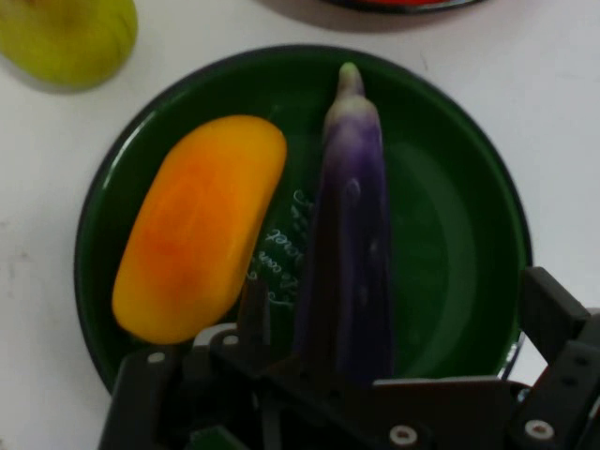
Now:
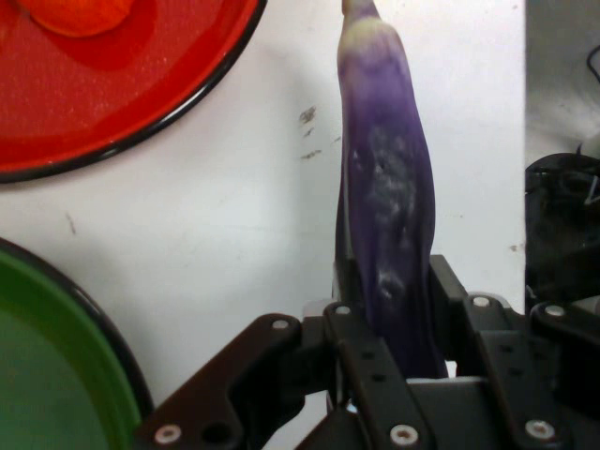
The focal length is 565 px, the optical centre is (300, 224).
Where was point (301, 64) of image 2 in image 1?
out of view
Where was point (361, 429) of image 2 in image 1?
on the gripper
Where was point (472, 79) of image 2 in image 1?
out of view
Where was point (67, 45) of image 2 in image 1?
out of view
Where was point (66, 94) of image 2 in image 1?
out of view
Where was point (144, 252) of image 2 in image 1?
[481, 89]
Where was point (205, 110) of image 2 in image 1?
out of view
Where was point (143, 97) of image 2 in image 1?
out of view
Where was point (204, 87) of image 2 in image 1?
out of view
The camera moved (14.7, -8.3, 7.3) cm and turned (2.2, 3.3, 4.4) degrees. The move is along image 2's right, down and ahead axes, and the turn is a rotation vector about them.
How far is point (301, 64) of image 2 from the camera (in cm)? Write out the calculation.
In image 1: out of view, so can't triangulate
Estimated depth ≈ 27.9 cm
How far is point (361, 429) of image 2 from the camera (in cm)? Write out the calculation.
In image 1: it moves with the camera, so can't triangulate
Estimated depth ≈ 10.3 cm
